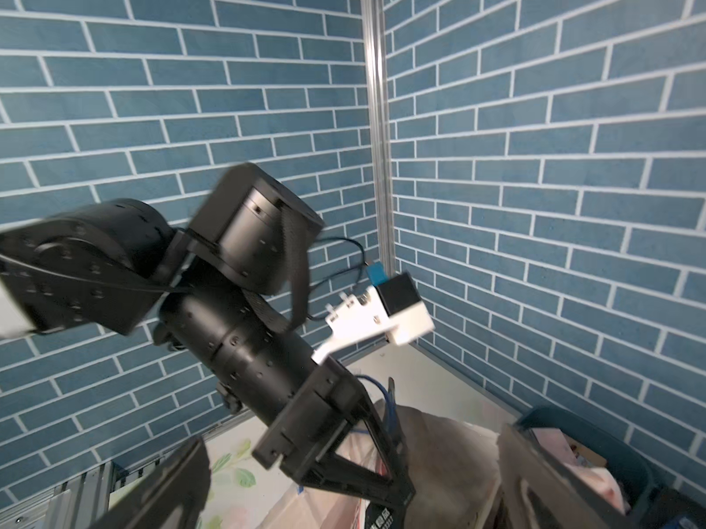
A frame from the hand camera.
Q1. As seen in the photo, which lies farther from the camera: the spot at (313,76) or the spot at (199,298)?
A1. the spot at (313,76)

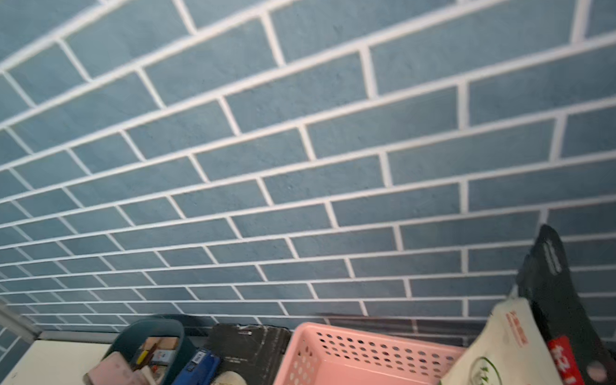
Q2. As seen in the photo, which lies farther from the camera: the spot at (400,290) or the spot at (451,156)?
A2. the spot at (400,290)

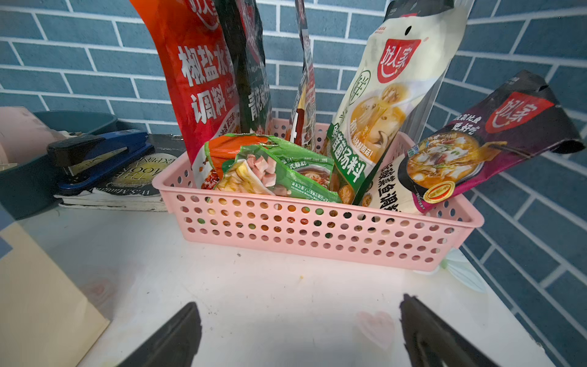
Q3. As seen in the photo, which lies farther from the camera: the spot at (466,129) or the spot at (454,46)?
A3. the spot at (466,129)

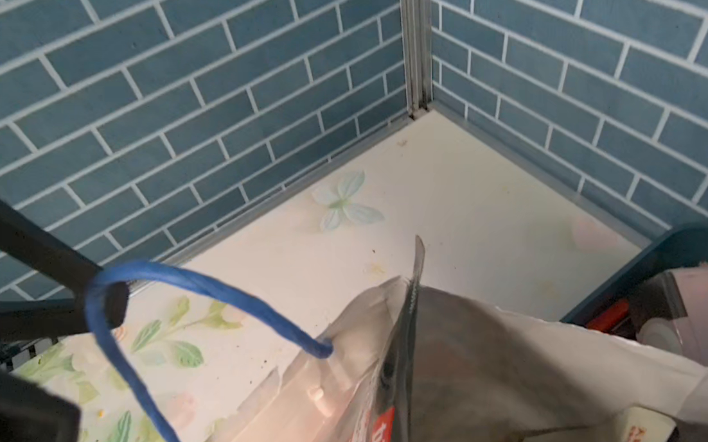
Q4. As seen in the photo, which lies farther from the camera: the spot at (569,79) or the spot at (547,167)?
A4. the spot at (547,167)

